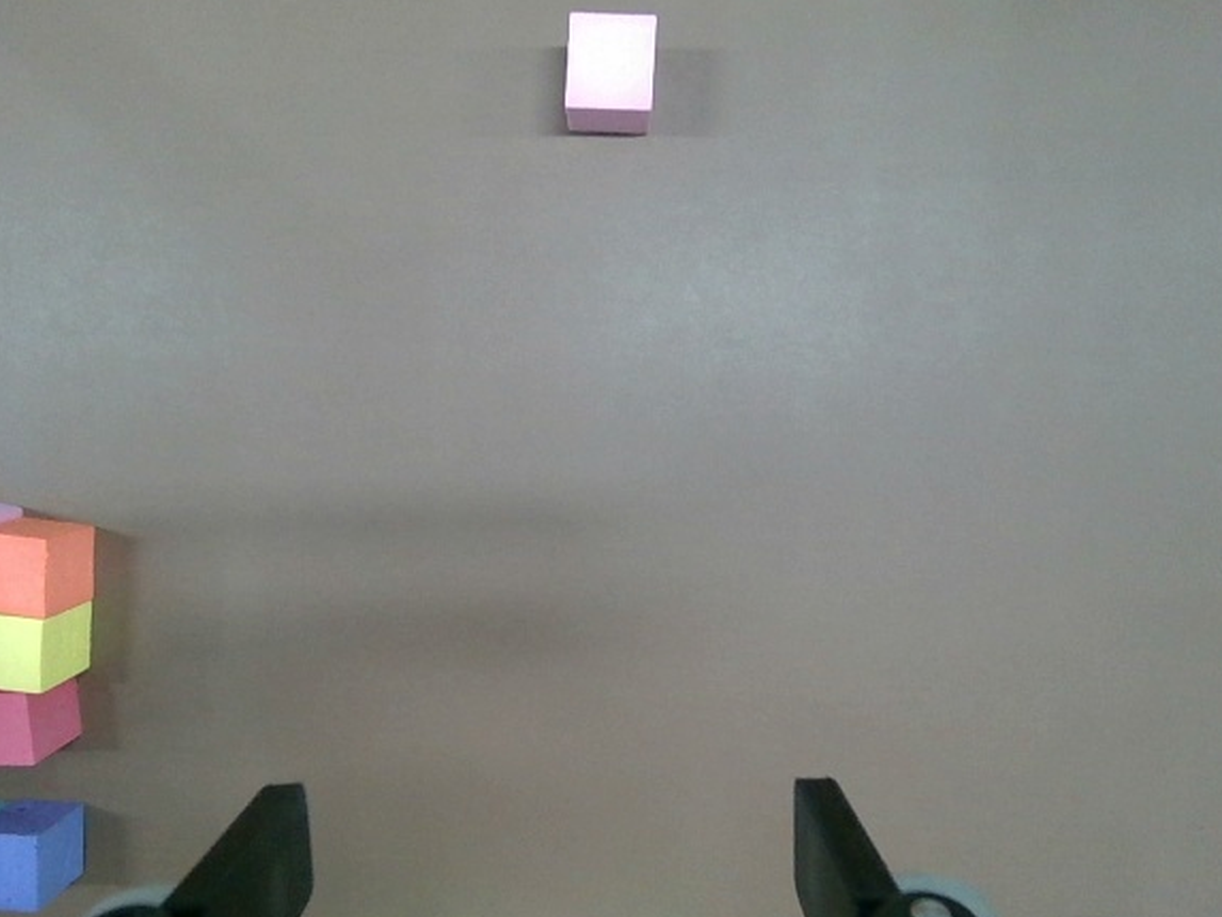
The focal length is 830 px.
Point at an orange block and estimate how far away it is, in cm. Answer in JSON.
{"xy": [28, 564], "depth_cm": 60.6}
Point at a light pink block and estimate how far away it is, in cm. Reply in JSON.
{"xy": [611, 50], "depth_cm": 54.9}
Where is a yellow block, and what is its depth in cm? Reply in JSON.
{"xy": [13, 653], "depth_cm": 61.7}
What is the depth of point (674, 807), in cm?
69.3
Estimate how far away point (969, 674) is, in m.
0.671
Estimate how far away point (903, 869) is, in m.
0.696
